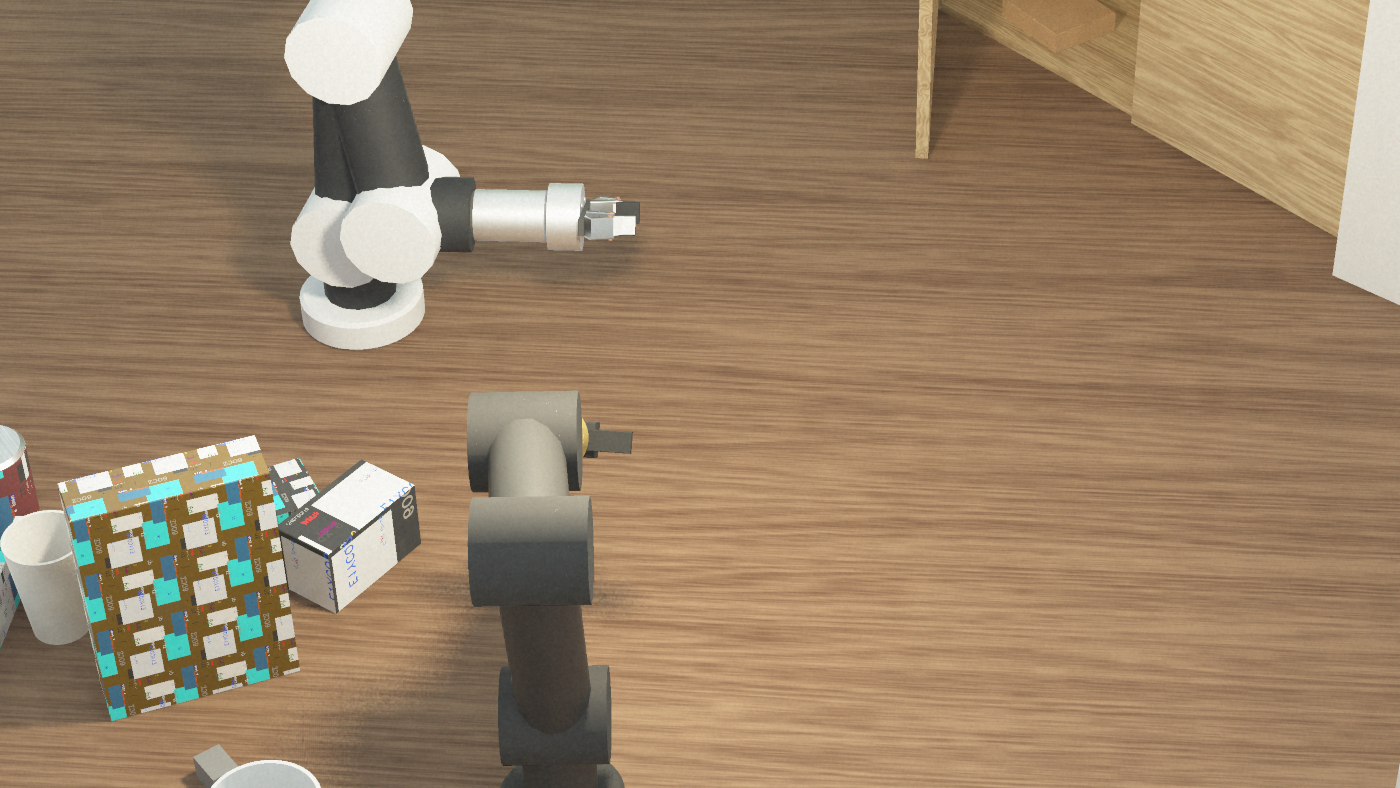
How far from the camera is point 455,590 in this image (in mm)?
2644

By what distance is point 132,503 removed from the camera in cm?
239.4

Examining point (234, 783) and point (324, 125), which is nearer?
point (234, 783)

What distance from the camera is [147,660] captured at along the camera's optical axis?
2.494 meters

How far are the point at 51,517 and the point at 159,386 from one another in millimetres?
338

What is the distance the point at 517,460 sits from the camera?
7.224ft

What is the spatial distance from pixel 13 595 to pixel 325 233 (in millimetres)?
489

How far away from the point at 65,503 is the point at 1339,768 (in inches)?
43.43

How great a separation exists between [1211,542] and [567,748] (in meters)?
0.706

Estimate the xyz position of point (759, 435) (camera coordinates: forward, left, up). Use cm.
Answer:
(281.2, -5.9, -4.1)

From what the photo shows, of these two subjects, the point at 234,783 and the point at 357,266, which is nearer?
the point at 234,783

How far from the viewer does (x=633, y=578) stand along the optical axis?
8.698ft

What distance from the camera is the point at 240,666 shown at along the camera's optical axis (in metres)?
2.536

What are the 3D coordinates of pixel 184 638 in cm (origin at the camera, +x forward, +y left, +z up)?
(249.4, 45.0, -21.4)

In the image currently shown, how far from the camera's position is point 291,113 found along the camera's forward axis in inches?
129.83

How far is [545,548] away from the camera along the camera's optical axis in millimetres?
2079

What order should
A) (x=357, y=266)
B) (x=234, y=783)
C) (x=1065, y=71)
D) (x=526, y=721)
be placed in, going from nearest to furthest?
(x=234, y=783), (x=526, y=721), (x=357, y=266), (x=1065, y=71)
